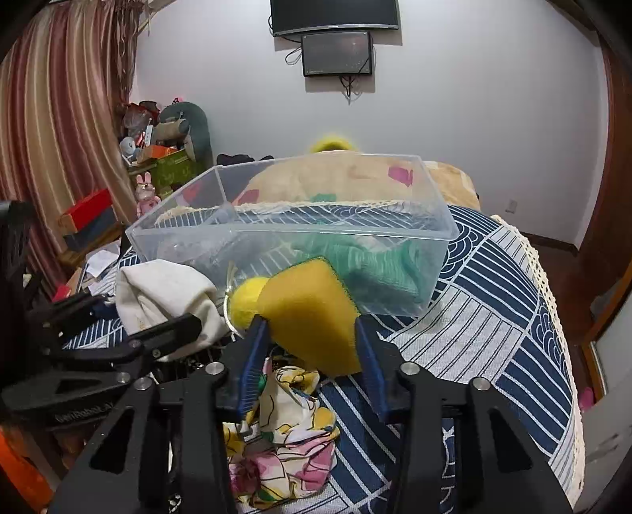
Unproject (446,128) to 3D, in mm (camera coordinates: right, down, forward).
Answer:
(775, -764, 1164)

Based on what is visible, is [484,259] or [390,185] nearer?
[484,259]

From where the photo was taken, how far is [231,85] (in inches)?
50.46

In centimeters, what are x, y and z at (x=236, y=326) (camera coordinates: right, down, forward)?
(-4.8, 4.2, 14.1)

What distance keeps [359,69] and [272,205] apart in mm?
1240

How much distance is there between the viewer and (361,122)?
129.5cm

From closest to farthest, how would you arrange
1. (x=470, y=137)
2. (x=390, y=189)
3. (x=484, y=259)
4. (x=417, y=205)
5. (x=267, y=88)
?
(x=484, y=259) → (x=417, y=205) → (x=390, y=189) → (x=470, y=137) → (x=267, y=88)

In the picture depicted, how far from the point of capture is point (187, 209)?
245 millimetres

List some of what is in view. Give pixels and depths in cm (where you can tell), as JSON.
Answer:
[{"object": "patterned blue bedspread", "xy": [496, 301], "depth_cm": 14.2}, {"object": "clear plastic bin", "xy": [293, 233]}, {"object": "spongy yellow block", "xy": [313, 313], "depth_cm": 10.0}]

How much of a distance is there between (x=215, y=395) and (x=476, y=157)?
1674 millimetres

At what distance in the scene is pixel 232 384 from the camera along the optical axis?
68 mm

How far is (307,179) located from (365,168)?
69 mm

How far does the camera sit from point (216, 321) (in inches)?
5.84

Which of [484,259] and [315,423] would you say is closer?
[315,423]

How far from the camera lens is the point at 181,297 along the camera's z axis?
0.447ft

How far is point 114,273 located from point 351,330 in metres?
0.339

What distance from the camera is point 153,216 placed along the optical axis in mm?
197

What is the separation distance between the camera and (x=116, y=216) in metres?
0.866
